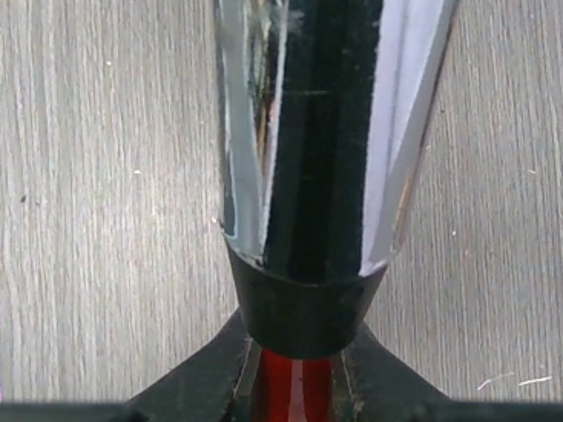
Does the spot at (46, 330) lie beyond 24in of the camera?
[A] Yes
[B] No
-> [B] No
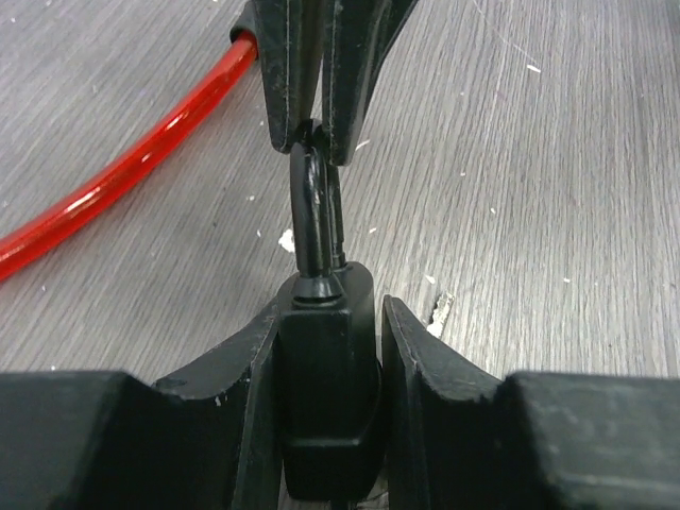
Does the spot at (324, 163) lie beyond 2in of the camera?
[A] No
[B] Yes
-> [B] Yes
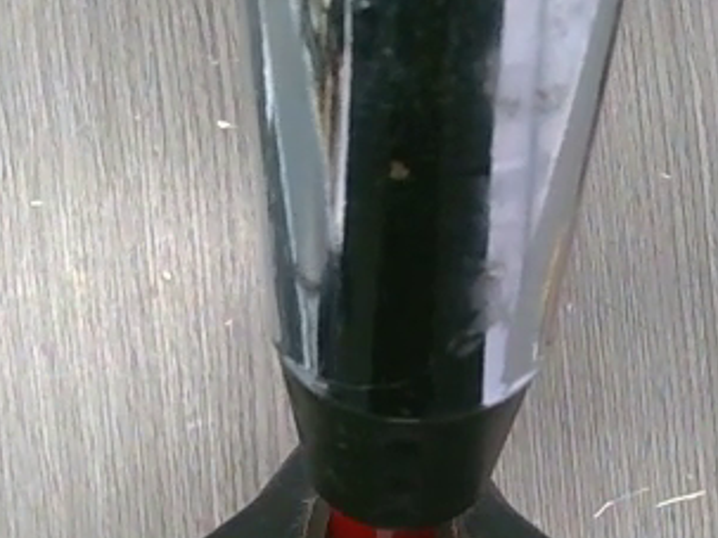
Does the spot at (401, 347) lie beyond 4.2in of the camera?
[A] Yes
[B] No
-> [B] No
